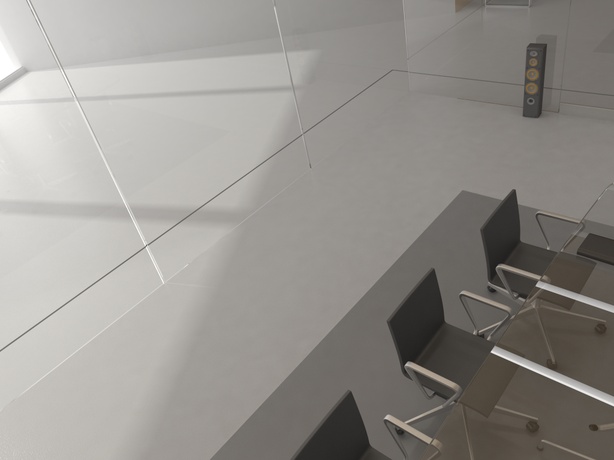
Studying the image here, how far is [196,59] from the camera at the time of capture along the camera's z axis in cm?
397

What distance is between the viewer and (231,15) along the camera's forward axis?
4.09 m

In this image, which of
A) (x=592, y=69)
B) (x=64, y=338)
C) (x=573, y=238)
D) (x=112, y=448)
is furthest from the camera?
(x=592, y=69)

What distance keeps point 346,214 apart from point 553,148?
6.54 ft

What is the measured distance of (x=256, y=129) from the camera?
463cm

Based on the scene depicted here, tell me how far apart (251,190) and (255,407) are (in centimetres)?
214

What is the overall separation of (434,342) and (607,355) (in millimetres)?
833

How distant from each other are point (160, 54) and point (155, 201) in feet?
3.52

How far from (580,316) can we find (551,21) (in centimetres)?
348

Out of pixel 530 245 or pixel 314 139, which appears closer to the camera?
pixel 530 245

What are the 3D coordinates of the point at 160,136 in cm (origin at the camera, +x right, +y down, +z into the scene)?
(-108, -69, 393)

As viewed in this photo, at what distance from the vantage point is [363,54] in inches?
215

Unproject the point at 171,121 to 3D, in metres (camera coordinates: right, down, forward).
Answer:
(-1.01, -0.81, 3.96)

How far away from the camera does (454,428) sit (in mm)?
2102

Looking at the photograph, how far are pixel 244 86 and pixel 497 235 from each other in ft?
7.97

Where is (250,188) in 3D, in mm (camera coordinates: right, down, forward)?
(-509, -374, 4774)

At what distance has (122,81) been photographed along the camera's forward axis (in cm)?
358

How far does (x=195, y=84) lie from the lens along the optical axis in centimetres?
403

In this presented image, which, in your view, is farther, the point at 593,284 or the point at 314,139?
the point at 314,139

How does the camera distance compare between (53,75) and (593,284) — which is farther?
(53,75)

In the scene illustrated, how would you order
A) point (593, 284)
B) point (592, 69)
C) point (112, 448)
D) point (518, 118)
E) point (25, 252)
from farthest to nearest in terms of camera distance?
point (518, 118), point (592, 69), point (25, 252), point (112, 448), point (593, 284)

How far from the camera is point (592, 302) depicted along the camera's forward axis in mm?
2459

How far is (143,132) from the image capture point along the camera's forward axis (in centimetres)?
381
